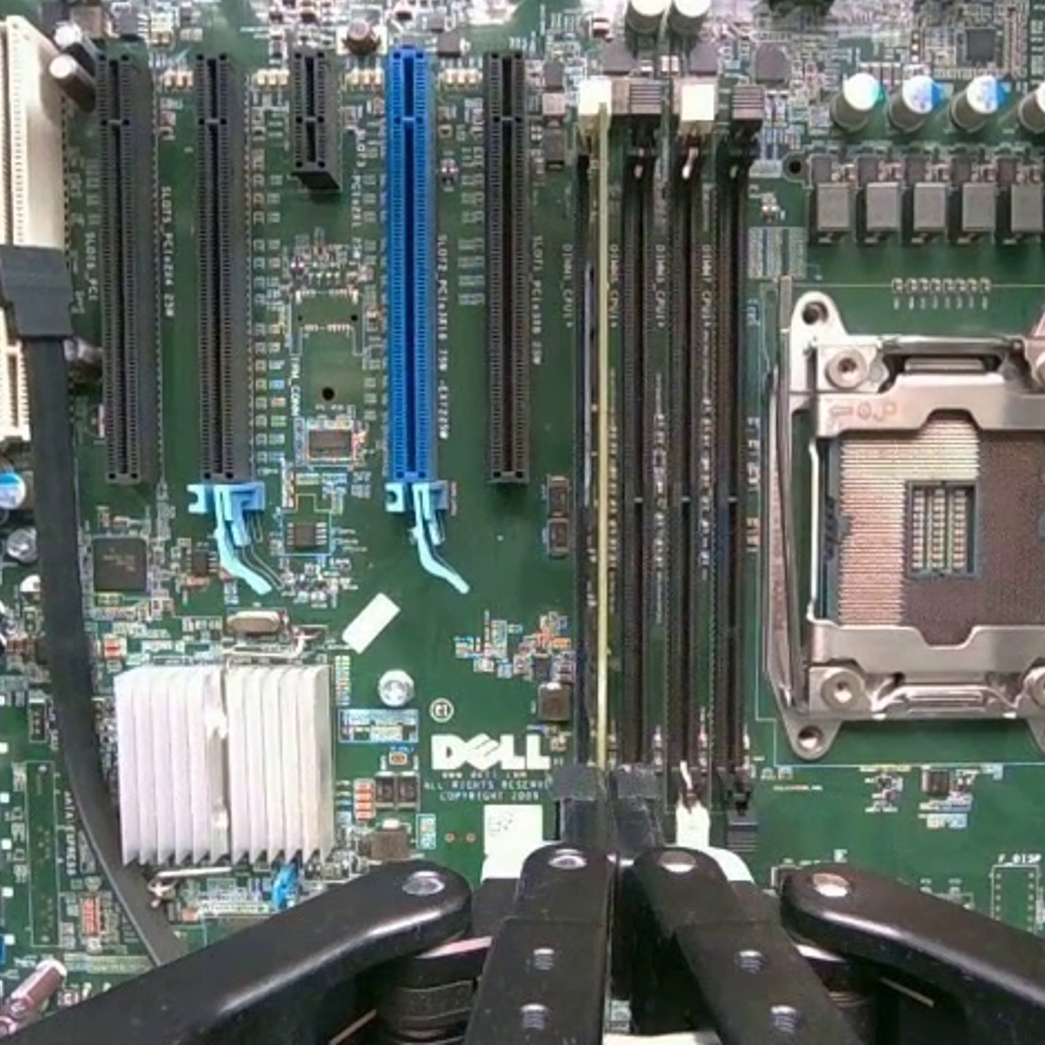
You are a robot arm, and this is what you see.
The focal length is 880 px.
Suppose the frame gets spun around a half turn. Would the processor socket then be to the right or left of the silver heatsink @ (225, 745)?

Left.

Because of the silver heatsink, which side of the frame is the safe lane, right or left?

Right.

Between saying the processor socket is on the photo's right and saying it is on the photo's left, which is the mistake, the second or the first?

The second.

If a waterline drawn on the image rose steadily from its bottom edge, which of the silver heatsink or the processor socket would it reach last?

The processor socket.

